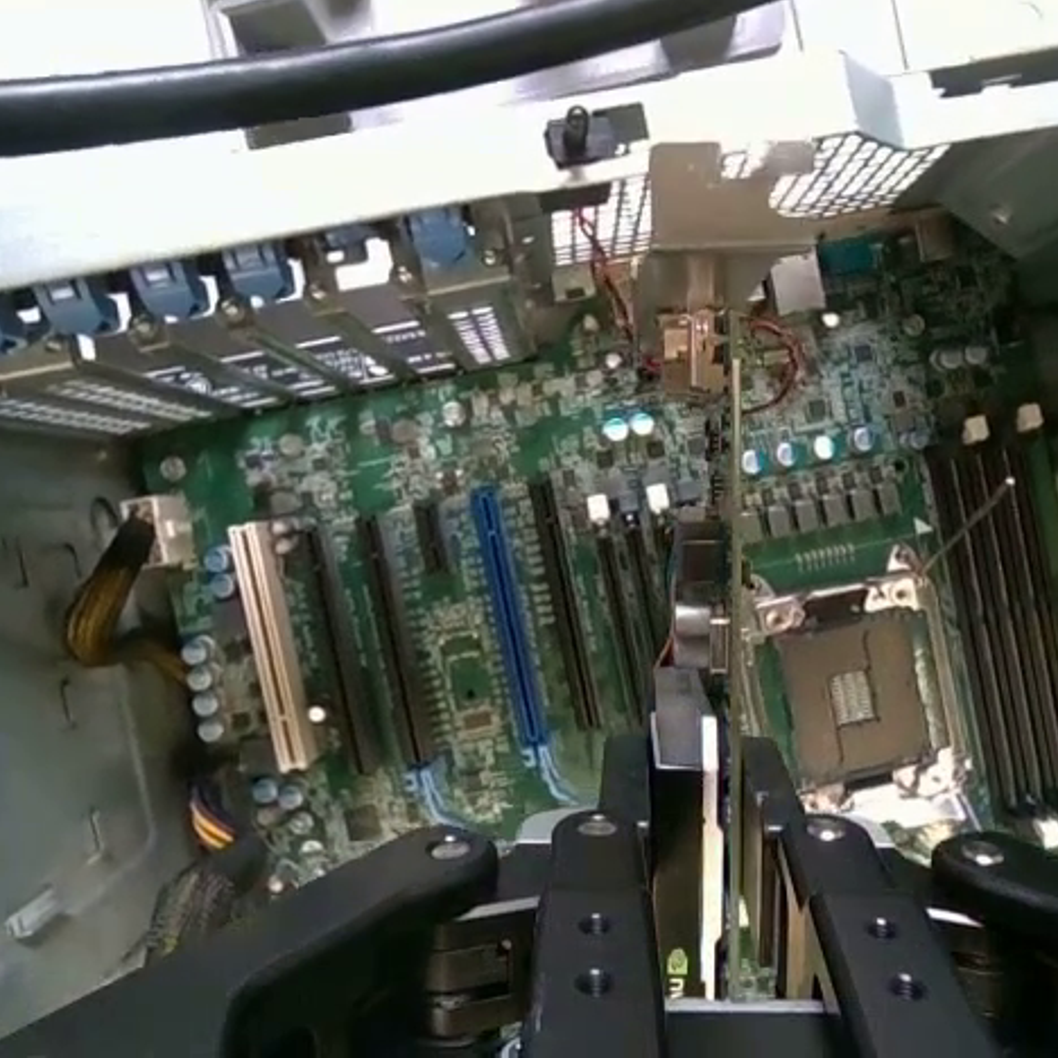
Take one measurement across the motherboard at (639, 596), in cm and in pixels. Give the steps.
True span: about 31.5 cm
Edges: (187, 689), (1051, 513)
Span in pixels = sqrt((1051 - 187)^2 + (689 - 513)^2) = 882 px
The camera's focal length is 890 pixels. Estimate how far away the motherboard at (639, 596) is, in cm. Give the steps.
Distance = focal length * true span / span in pixels = 890 * 31.5 / 882 = 31.8 cm
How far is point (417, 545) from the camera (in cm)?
31.5
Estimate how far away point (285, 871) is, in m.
0.313
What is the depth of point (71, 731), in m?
0.255
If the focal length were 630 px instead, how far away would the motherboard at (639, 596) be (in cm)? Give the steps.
Distance = focal length * true span / span in pixels = 630 * 31.5 / 882 = 22.5 cm
